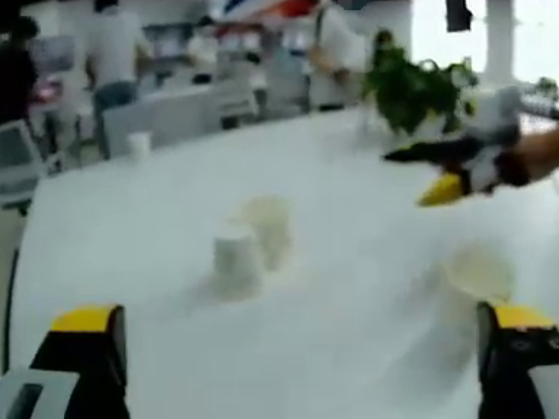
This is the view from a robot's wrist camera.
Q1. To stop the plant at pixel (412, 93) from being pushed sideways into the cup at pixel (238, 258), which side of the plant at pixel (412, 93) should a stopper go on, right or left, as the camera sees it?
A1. Left

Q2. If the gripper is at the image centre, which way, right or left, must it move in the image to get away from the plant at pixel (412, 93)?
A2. Left

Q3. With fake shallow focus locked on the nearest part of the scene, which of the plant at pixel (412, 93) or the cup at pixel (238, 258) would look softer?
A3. The plant

